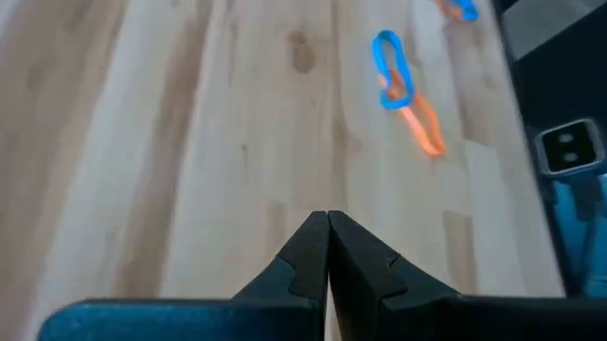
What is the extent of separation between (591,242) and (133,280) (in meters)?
0.35

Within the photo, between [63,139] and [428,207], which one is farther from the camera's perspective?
[428,207]

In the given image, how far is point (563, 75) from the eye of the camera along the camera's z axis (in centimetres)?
185.0

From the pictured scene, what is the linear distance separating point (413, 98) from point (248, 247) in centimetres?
18.2

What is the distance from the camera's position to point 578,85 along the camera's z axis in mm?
1769

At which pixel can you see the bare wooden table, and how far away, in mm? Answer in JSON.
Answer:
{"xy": [164, 131], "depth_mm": 174}

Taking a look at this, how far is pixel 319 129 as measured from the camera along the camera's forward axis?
0.23 metres

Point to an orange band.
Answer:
(421,133)

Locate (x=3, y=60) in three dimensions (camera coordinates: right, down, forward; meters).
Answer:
(-0.130, -0.048, 0.150)

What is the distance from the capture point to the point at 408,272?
0.221 ft

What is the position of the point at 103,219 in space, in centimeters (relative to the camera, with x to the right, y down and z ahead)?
(-8.5, 2.1, 14.9)

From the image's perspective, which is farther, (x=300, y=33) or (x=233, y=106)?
(x=300, y=33)

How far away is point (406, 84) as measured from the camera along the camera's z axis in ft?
0.90

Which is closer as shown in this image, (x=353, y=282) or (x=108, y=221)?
(x=353, y=282)

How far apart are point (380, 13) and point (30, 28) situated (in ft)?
0.82

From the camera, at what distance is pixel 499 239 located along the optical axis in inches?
10.85

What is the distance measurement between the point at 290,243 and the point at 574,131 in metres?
0.34

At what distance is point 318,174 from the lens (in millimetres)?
212

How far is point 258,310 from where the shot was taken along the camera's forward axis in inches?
1.37
